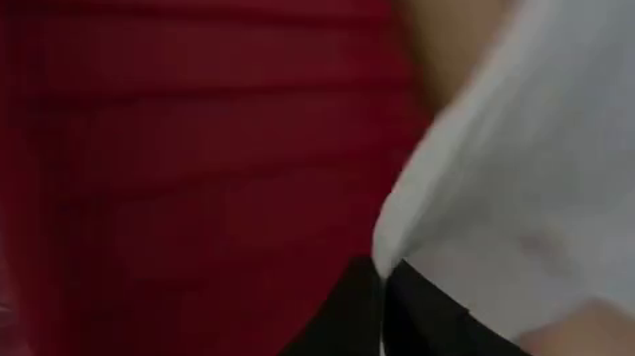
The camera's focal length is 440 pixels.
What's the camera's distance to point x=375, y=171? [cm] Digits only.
22
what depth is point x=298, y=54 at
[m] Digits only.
0.21
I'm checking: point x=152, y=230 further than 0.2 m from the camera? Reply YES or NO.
NO
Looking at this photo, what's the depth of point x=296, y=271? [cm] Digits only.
18
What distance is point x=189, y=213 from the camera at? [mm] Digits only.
158
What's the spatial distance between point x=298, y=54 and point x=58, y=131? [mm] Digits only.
108
